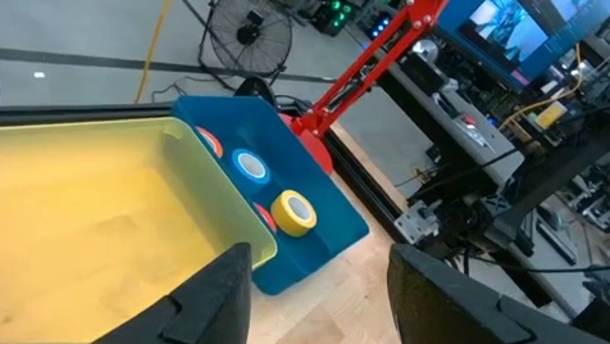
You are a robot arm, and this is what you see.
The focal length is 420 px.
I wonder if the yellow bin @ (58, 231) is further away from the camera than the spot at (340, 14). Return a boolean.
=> False
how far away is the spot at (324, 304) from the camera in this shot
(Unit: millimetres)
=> About 504 mm
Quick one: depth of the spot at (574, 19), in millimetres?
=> About 1227 mm
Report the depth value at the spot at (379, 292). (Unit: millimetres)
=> About 603 mm
